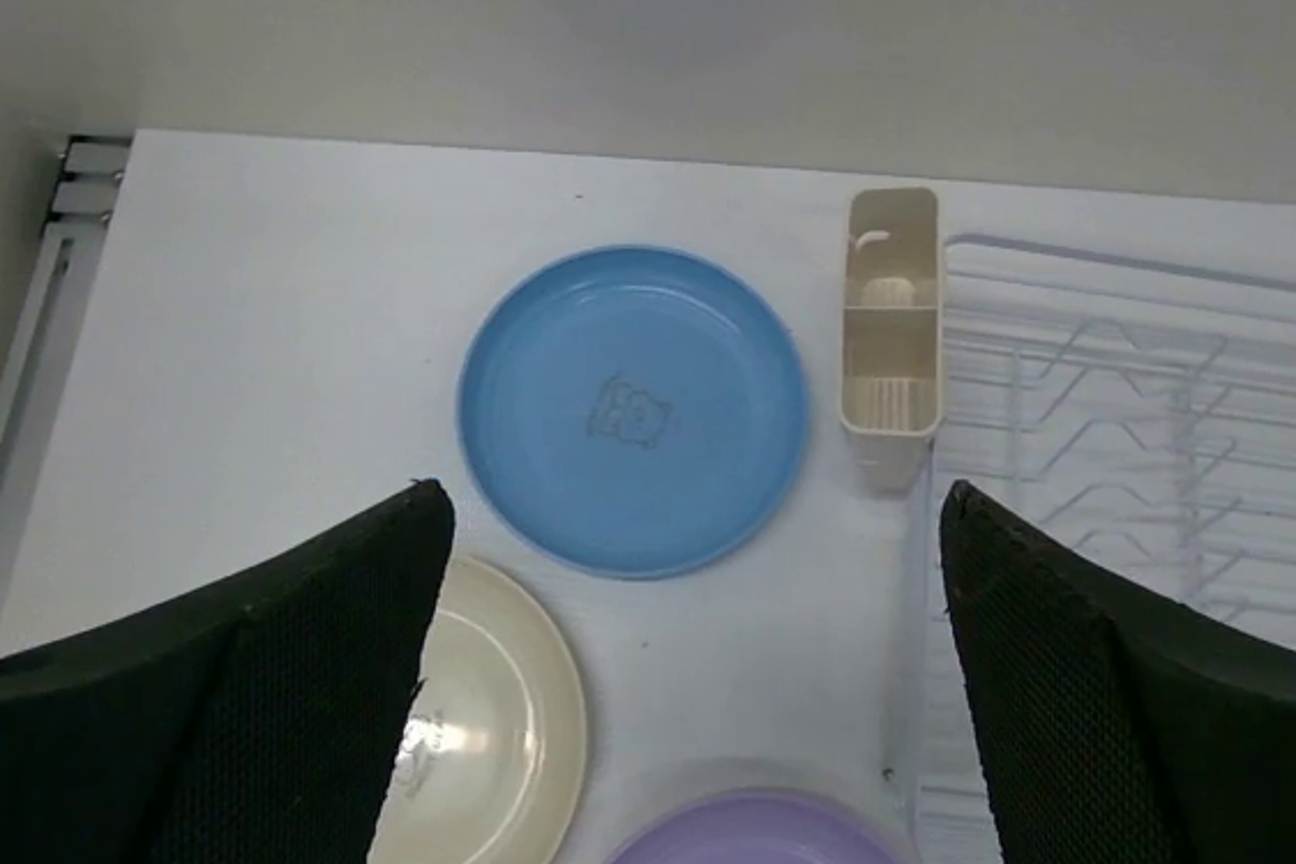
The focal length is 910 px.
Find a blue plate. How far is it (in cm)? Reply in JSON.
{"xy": [630, 383], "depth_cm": 53.9}
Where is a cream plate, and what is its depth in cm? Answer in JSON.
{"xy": [492, 752], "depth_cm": 46.4}
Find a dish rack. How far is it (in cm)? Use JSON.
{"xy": [1237, 441], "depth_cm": 56.5}
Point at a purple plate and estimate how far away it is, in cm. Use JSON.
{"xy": [750, 860], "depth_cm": 45.5}
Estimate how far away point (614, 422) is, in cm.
53.1
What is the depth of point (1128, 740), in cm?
7.9
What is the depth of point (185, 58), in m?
0.50
